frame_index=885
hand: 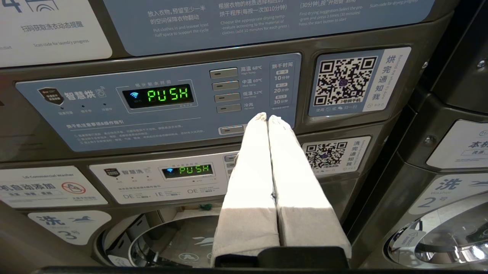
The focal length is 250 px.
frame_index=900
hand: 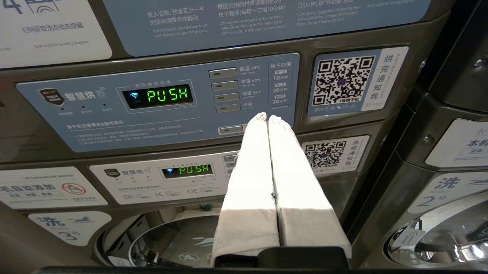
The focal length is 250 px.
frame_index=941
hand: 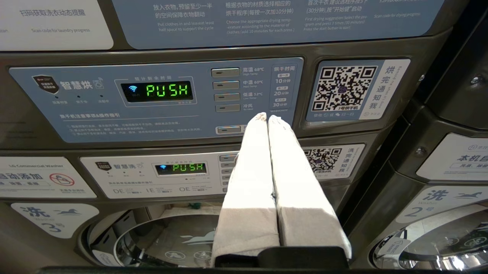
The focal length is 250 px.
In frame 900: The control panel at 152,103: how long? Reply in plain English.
It measures roughly 278 mm.
